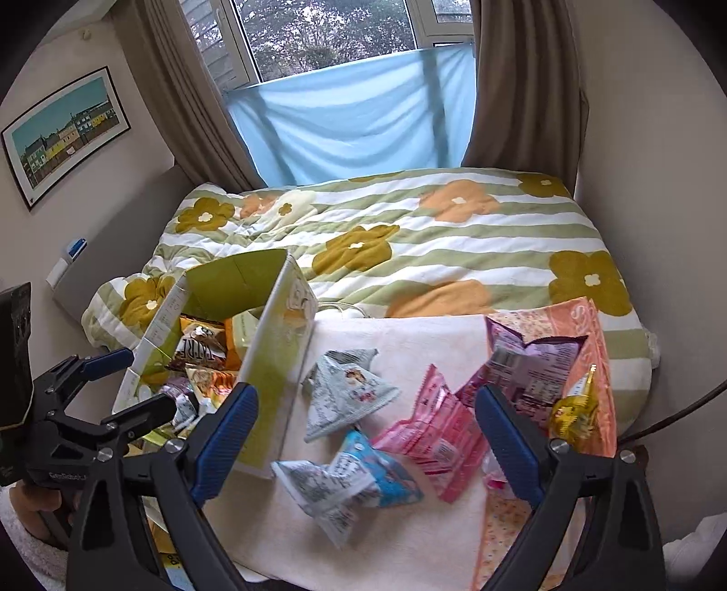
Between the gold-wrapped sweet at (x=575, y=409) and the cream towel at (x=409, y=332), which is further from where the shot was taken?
The cream towel, I'd say.

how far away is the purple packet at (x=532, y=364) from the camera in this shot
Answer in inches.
9.6 in from the camera.

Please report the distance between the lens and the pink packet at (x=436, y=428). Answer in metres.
0.248 m or so.

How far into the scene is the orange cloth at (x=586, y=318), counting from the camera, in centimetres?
It's roughly 30.7 cm from the lens.

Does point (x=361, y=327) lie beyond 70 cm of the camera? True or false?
False

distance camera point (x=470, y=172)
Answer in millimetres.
Close to 1011 mm.

